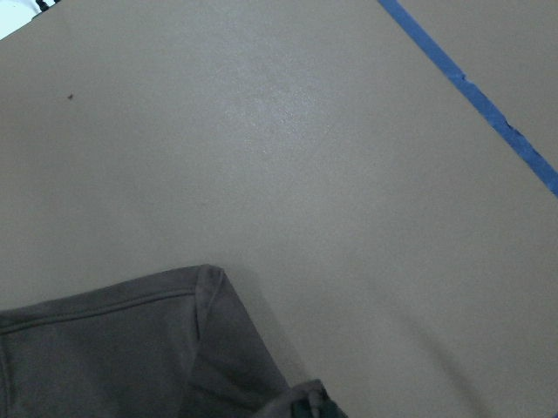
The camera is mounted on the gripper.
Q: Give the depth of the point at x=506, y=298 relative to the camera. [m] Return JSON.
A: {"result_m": 0.217}
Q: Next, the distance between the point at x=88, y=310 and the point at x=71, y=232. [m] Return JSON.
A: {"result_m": 0.051}
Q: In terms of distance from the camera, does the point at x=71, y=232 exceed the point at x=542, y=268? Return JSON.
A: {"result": true}
